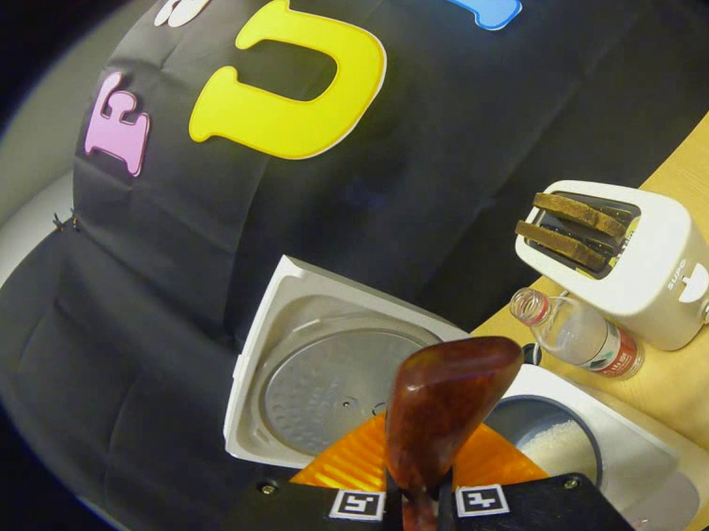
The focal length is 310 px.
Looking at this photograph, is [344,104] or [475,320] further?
[475,320]

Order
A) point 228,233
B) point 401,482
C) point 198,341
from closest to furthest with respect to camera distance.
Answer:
point 401,482 < point 228,233 < point 198,341

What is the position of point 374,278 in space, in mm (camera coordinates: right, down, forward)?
(37, 27, 580)

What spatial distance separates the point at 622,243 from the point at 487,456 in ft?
0.741

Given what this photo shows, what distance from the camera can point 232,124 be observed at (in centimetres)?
45.3

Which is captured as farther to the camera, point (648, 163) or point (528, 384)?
point (648, 163)

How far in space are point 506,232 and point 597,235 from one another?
27.3 cm

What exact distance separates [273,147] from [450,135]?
288mm

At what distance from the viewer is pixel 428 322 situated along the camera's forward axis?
222 mm

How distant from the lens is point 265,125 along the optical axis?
447 mm

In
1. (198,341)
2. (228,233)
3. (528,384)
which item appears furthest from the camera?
(198,341)

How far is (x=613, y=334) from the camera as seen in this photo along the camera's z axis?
7.64 inches

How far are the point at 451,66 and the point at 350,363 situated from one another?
0.465 metres

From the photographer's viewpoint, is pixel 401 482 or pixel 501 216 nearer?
pixel 401 482

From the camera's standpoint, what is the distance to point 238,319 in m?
0.678

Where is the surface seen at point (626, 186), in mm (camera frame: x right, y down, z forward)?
(463, -174, 352)

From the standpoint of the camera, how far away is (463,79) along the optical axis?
0.352 metres

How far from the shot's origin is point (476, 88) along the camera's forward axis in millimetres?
355

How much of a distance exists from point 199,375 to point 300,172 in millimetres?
679

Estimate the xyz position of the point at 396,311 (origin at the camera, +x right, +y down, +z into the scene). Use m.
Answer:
(0.030, 0.038, 0.217)

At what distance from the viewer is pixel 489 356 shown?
6.3 cm

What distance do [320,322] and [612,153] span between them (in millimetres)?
529

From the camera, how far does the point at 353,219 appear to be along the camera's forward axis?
52.8cm
